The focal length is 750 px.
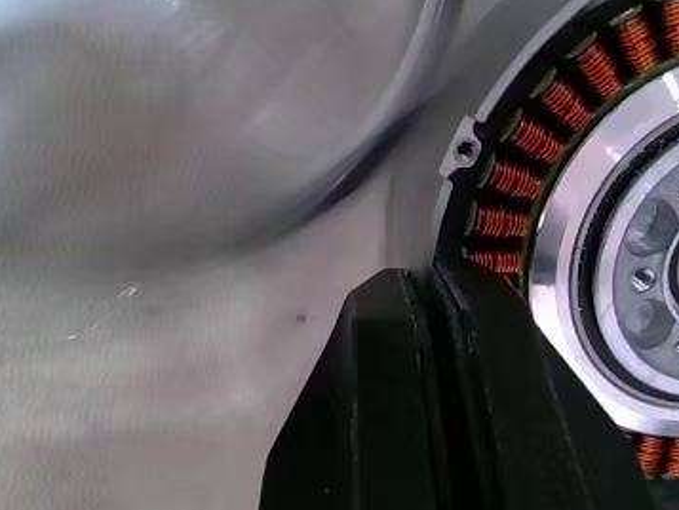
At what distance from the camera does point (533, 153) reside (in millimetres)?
95

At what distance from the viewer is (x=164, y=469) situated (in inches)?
5.10

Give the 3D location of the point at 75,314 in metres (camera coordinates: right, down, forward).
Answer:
(-0.041, 0.009, 0.118)

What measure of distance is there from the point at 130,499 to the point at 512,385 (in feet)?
0.278

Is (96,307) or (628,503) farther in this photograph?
(96,307)

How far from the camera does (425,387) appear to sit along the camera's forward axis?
0.227 feet

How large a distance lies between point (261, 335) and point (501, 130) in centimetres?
5.7

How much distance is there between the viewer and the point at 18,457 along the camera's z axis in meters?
0.120

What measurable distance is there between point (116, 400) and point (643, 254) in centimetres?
8.5

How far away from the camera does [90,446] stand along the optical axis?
124mm

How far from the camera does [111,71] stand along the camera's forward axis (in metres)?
0.109

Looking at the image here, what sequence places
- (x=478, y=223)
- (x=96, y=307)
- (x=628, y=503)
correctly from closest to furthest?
1. (x=628, y=503)
2. (x=478, y=223)
3. (x=96, y=307)

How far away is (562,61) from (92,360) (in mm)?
84

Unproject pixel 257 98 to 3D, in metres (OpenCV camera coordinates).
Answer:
(-0.012, -0.024, 0.115)

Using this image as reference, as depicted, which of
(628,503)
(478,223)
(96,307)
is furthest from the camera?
(96,307)

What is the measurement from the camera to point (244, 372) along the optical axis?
0.130 meters

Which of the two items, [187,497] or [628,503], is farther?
[187,497]

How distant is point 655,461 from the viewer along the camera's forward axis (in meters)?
0.109

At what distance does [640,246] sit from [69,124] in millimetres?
83

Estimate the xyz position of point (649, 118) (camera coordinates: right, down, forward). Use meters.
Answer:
(0.041, -0.018, 0.097)

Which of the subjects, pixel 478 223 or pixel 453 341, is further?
pixel 478 223

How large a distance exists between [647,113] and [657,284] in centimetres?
2.5

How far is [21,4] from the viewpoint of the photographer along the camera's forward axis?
103 millimetres
